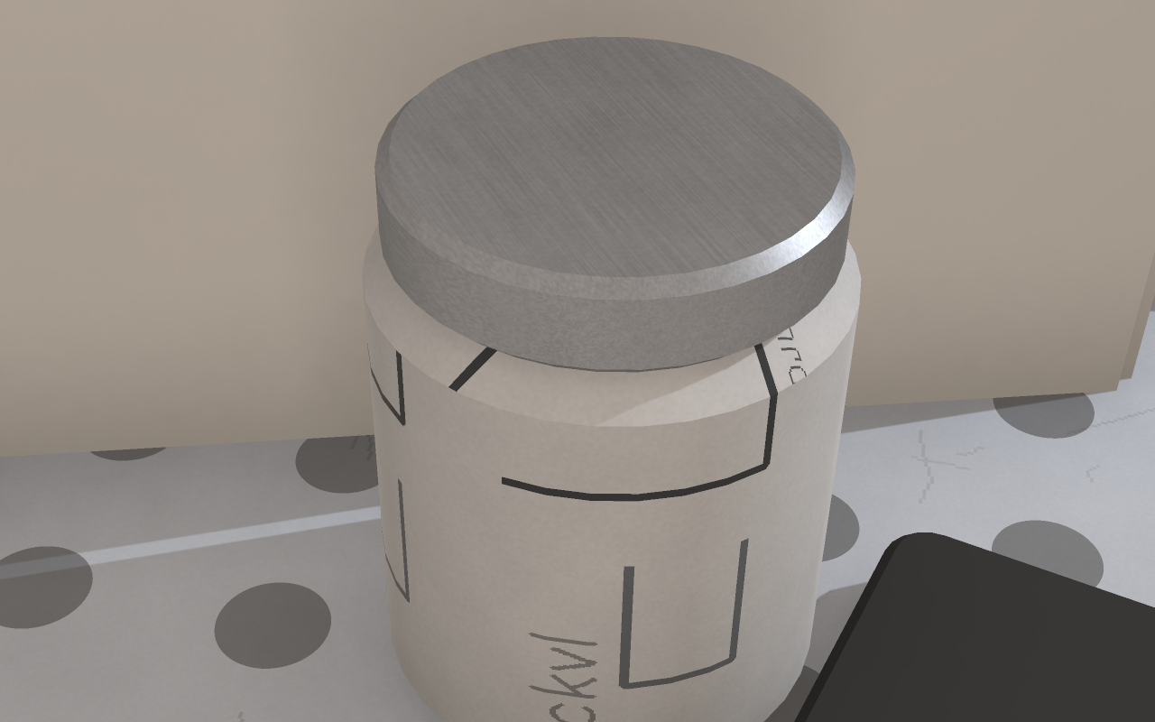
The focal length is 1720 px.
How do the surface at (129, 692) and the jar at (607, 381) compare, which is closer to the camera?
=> The jar at (607, 381)
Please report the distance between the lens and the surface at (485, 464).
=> 23.0 centimetres
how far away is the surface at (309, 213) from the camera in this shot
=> 30.1 centimetres
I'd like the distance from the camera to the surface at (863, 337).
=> 33.2 centimetres
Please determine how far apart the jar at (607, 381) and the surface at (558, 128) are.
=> 3.9 centimetres
